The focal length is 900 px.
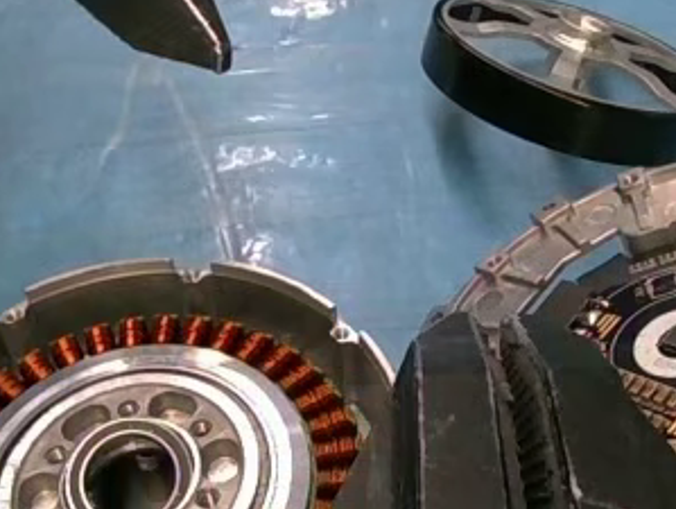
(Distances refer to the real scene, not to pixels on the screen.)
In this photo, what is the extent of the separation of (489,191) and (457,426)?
0.582 ft

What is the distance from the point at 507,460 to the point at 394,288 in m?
0.15

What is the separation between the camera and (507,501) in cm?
6.5

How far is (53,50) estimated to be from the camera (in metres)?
0.31

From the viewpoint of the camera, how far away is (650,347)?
0.478 feet

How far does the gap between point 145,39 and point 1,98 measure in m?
0.13

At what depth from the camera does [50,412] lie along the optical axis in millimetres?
160

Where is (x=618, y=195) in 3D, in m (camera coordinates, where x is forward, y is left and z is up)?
(0.176, -0.056, 0.012)

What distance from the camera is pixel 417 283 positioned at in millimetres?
219

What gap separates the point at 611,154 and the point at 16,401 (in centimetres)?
15.1

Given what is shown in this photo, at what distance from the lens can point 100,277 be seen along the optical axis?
0.580ft

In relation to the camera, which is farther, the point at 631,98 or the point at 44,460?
the point at 631,98

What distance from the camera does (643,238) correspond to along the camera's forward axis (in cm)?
16.4

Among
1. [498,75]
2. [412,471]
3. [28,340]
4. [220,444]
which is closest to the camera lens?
[412,471]

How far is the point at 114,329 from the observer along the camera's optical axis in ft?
0.59

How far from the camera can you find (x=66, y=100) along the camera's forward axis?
0.28 m

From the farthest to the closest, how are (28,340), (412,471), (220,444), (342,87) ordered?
(342,87), (28,340), (220,444), (412,471)

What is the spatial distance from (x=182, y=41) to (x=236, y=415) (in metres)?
0.07

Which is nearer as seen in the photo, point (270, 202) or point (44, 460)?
point (44, 460)

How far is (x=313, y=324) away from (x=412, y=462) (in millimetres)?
103

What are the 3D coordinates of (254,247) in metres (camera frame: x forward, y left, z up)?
(0.230, 0.021, 0.002)

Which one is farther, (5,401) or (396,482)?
(5,401)

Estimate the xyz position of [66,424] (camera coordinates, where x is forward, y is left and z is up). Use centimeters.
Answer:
(15.9, 4.7, -3.0)
